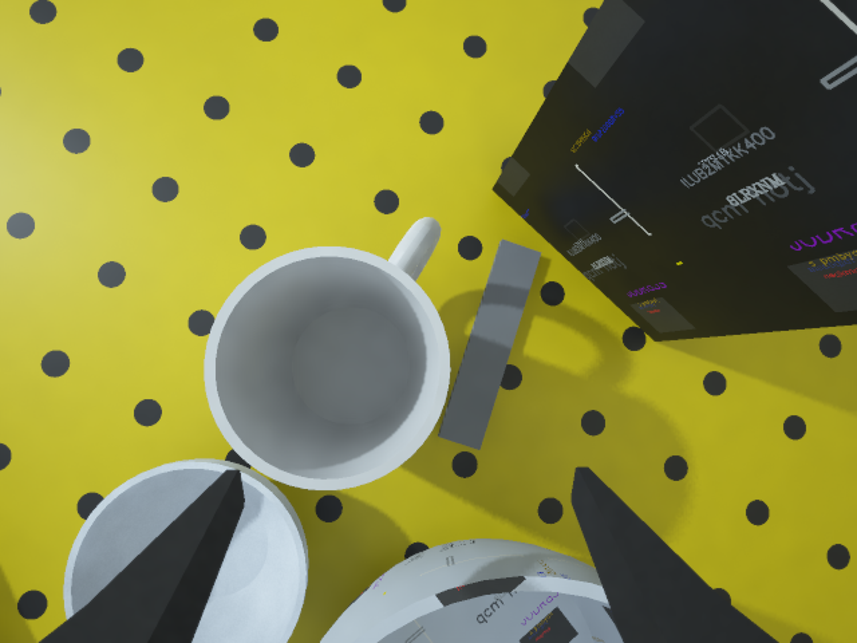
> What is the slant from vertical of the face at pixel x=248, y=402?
1 deg
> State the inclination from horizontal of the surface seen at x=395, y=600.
87 deg
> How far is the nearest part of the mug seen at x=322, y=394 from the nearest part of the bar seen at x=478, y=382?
2.0 cm
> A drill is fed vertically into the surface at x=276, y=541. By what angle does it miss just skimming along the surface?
51 deg
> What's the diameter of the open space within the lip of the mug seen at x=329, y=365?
6.9 cm
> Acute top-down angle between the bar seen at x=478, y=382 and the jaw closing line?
72 deg
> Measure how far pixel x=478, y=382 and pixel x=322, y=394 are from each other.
7.9 cm
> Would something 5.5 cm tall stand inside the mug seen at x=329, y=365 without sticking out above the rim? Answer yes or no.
yes
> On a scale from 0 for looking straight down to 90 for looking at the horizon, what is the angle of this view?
7 deg
